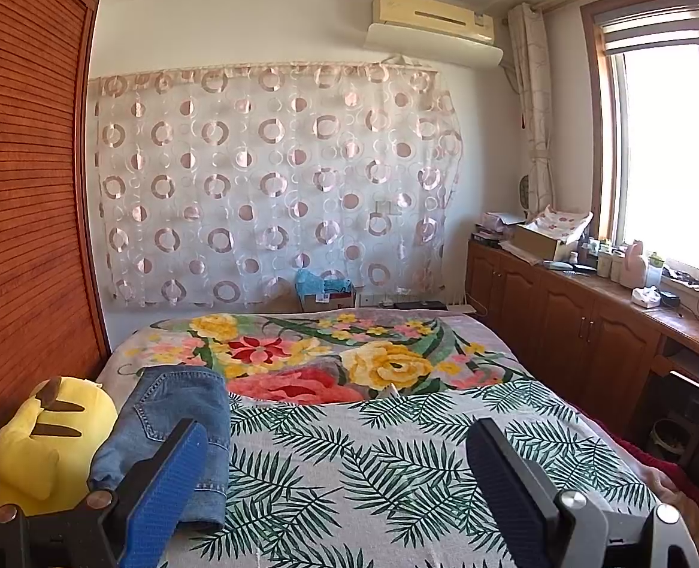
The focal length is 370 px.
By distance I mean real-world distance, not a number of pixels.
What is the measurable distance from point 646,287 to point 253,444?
1810 millimetres

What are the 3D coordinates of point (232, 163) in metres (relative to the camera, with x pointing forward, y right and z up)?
(2.000, -0.663, 0.713)

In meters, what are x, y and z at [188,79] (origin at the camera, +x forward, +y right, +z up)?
(1.814, -0.921, 1.241)

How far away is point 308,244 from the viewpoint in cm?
224.6

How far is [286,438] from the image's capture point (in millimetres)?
461

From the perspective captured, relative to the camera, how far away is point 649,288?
1348 mm

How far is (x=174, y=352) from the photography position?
1.156m

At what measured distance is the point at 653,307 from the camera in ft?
3.845

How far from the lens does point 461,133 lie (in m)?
2.256

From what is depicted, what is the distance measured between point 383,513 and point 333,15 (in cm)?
249.9

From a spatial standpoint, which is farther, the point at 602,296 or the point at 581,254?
the point at 581,254

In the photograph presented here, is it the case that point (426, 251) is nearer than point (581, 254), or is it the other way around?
point (581, 254)

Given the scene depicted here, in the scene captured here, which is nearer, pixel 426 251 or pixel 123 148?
pixel 123 148

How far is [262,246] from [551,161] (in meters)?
1.903

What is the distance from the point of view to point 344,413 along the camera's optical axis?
0.520 meters

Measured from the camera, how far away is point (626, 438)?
117.9cm

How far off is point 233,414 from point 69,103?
1.152 m

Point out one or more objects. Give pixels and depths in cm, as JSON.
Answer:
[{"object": "bed", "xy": [345, 524], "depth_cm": 32.8}, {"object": "blue denim pants", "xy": [186, 399], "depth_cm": 42.7}]
